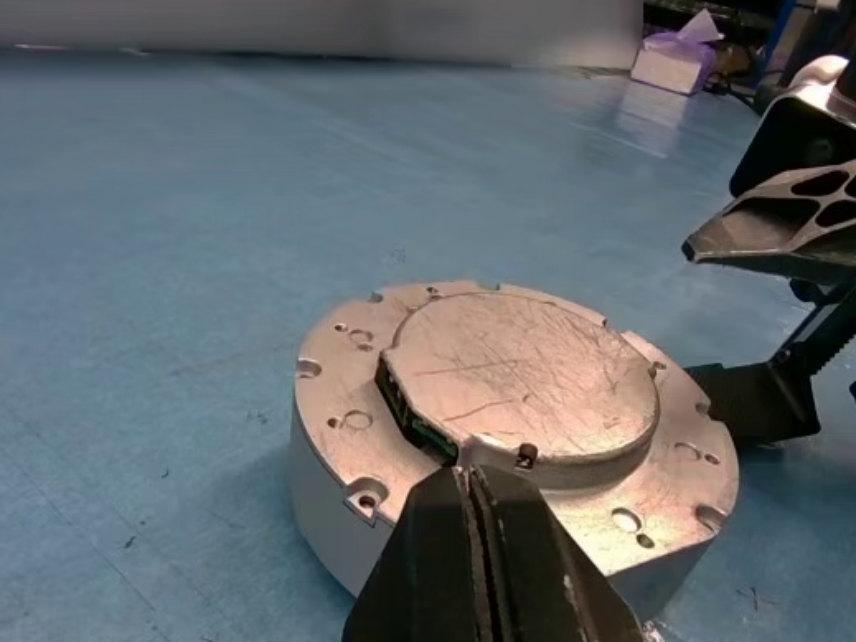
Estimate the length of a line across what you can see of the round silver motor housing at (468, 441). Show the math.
Actual size ≈ 9.0 cm
Edges: (292, 426), (736, 465)
Size in pixels = sqrt((736 - 292)^2 + (465 - 426)^2) = 446 px
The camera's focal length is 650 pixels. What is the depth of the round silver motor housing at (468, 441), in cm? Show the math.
Distance from the camera = focal length * actual size / size in pixels = 650 * 9.0 / 446 = 13.1 cm
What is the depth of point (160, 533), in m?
0.133
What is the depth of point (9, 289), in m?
0.189
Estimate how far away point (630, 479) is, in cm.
12.6
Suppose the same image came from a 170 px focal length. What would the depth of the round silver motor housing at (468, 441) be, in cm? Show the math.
Distance from the camera = focal length * actual size / size in pixels = 170 * 9.0 / 446 = 3.4 cm
